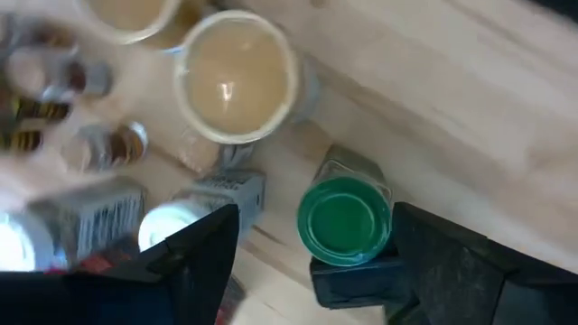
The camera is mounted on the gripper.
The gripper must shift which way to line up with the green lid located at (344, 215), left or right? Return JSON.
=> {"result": "right"}
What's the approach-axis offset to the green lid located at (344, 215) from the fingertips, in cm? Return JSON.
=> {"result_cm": 2.3}
